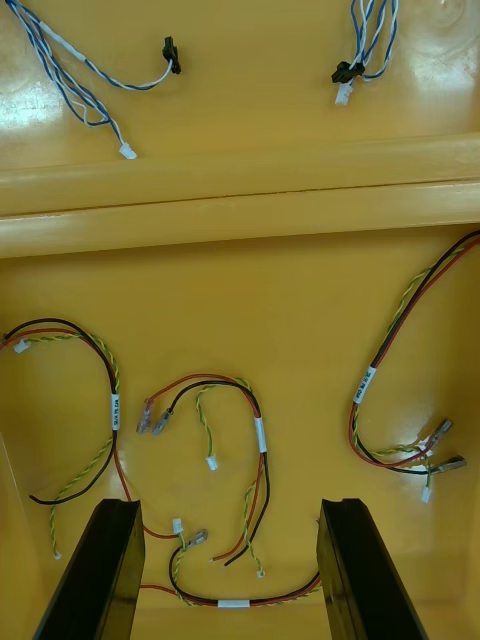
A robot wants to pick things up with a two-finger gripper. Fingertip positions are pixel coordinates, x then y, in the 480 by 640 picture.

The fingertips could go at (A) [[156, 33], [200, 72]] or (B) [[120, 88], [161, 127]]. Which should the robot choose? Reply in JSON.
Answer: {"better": "A", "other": "misses"}

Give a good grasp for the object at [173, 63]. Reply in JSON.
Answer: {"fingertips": [[125, 35], [220, 88]]}

